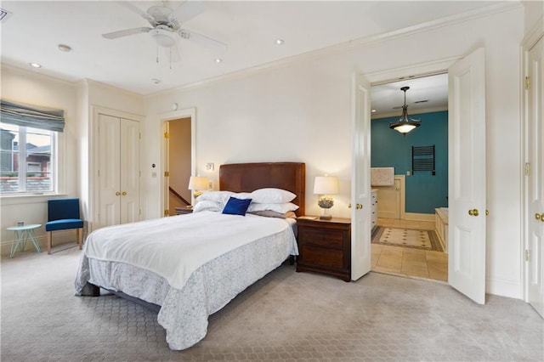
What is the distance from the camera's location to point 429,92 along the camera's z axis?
5.18 meters

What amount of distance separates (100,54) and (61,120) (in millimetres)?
1766

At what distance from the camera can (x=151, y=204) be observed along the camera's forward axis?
5465 millimetres

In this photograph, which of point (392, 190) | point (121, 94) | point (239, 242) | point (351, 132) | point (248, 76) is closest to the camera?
point (239, 242)

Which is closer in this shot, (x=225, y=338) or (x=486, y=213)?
(x=225, y=338)

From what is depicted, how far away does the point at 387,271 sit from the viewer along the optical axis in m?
3.28

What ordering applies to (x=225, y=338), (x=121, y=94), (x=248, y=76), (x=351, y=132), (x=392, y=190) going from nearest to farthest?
(x=225, y=338)
(x=351, y=132)
(x=248, y=76)
(x=121, y=94)
(x=392, y=190)

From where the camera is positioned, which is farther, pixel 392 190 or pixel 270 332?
pixel 392 190

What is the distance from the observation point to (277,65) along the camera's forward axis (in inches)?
156

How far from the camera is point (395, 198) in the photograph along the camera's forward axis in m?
7.03

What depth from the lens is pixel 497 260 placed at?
267cm

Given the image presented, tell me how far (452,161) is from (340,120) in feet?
4.52

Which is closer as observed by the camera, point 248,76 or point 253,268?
point 253,268

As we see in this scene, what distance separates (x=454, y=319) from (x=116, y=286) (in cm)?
291

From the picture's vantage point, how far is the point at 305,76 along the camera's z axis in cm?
378

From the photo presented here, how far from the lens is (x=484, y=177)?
2.43 metres

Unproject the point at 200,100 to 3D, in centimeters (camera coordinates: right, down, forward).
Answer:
(-134, -150, 486)

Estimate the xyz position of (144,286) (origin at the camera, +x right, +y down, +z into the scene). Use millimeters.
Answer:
(-1022, 845, 2080)

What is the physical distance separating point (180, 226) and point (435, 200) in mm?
6304

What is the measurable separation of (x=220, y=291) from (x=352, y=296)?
134 centimetres

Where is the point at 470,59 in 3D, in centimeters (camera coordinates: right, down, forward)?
(195, -119, 256)

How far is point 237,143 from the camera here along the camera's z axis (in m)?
4.44

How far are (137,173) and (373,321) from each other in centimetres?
512
